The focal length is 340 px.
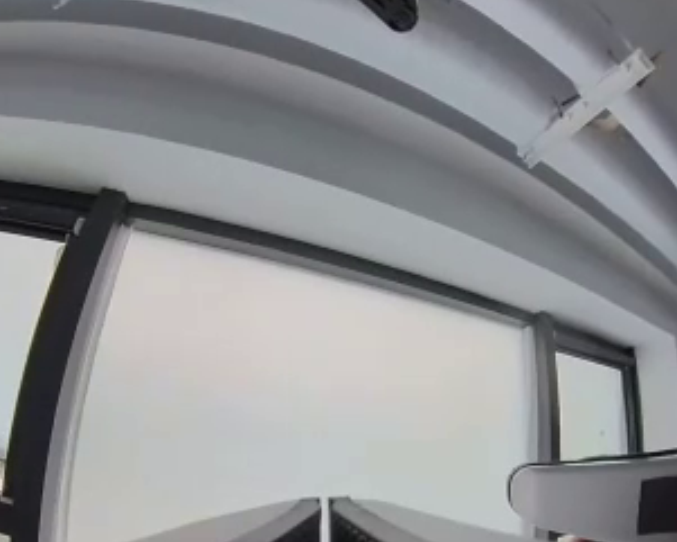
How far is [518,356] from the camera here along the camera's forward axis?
1322 millimetres

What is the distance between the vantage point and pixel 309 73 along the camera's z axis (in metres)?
0.809

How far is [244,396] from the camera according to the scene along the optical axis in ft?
2.812

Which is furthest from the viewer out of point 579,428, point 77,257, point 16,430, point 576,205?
point 579,428

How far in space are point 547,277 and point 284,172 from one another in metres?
0.921

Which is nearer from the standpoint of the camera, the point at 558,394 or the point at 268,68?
the point at 268,68

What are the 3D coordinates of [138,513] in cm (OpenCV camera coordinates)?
(-50.2, 58.7, 62.7)

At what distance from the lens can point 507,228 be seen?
101.9 centimetres

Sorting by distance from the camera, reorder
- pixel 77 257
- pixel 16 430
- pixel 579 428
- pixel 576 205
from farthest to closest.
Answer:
pixel 579 428 > pixel 576 205 > pixel 77 257 > pixel 16 430

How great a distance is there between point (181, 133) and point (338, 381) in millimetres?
782

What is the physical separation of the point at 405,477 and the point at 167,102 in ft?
4.058

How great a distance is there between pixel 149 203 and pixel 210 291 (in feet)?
1.012

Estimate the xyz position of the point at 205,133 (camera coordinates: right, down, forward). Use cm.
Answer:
(-29.6, -32.0, 73.7)

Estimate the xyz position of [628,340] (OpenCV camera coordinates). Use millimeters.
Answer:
(1584, 316, 1511)

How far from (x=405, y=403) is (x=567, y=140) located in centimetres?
91.7

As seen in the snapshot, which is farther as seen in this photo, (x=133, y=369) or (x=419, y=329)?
(x=419, y=329)

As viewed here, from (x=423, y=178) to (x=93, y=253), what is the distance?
0.907 meters

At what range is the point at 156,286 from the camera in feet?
2.914

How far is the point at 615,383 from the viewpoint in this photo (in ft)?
4.896

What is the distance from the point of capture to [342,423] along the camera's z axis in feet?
3.049

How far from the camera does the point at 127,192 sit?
855 millimetres

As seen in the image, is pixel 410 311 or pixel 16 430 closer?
pixel 16 430

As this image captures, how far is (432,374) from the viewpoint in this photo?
3.676 ft
